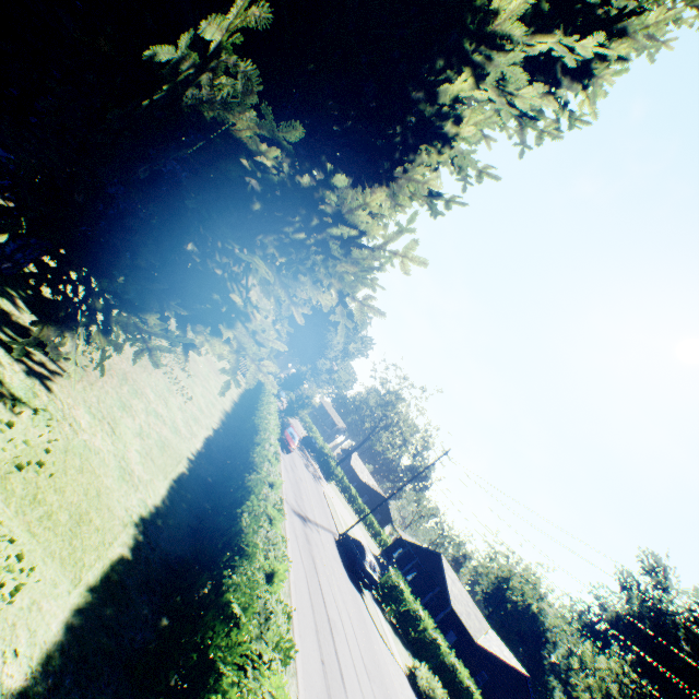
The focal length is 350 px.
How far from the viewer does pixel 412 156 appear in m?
7.87

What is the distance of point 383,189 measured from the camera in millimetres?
8742

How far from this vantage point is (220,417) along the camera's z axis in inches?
668

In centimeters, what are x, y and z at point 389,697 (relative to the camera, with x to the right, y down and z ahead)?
(160, 1399, 1405)

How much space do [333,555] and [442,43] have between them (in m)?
24.0

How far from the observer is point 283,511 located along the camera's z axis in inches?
352

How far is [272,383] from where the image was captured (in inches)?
348

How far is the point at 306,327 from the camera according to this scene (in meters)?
76.5

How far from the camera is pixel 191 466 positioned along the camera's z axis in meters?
10.3

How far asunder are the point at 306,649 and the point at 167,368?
10.7 meters

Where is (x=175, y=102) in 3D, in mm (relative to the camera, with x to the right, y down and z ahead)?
(-2683, -3810, 5383)

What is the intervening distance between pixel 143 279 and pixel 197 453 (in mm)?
7186

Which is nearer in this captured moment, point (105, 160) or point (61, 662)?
point (61, 662)

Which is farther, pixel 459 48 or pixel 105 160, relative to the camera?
pixel 459 48

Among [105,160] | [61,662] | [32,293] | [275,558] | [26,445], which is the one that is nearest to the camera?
[61,662]

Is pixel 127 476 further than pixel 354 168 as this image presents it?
No

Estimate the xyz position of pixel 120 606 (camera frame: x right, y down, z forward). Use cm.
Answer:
(-330, 371, 504)

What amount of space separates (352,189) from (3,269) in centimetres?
830

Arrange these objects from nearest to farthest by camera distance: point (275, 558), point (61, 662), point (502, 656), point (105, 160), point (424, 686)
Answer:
1. point (61, 662)
2. point (105, 160)
3. point (275, 558)
4. point (424, 686)
5. point (502, 656)

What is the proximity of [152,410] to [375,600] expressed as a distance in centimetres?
2295

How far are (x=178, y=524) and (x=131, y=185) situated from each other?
737cm

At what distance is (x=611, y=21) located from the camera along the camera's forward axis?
8.80m

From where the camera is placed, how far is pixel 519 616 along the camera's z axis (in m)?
59.2
